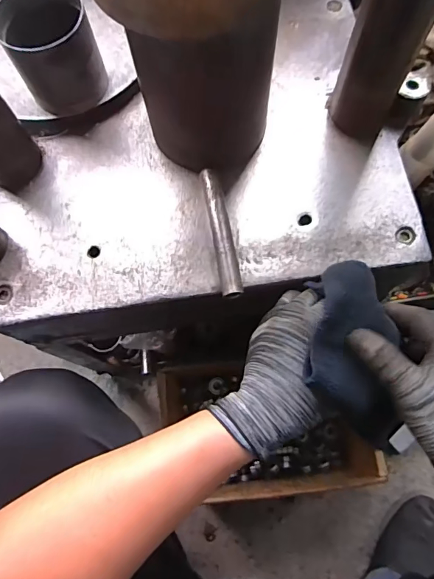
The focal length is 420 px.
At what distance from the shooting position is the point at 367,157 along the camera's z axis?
464mm

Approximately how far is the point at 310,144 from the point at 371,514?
2.096 ft

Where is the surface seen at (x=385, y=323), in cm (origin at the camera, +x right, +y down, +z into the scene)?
(15.0, 3.0, 37.7)

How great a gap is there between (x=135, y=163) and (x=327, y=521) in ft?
2.203

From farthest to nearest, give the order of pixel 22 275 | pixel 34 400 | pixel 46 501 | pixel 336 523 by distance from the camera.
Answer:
pixel 336 523 → pixel 22 275 → pixel 34 400 → pixel 46 501

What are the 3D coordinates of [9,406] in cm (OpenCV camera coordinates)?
(-19.1, 10.6, 38.8)

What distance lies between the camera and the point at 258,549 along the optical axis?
734 millimetres

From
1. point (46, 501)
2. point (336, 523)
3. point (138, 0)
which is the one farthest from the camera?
point (336, 523)

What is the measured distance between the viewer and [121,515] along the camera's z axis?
0.307 metres

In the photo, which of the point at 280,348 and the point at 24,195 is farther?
the point at 24,195

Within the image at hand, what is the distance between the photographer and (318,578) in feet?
2.368

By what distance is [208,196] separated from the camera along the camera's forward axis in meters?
0.433

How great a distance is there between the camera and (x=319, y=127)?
0.479 metres

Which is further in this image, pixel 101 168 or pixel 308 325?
pixel 101 168

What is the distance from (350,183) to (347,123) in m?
0.068

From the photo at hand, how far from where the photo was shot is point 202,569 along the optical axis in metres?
0.733

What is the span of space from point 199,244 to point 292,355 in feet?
0.520

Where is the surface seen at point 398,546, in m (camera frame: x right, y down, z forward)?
(0.299, 0.422, 0.709)

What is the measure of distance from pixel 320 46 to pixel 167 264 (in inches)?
12.98

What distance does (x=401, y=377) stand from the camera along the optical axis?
1.074 feet

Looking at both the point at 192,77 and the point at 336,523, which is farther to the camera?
the point at 336,523

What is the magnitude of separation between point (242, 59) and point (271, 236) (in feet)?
0.556

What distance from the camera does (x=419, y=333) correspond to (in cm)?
36.1
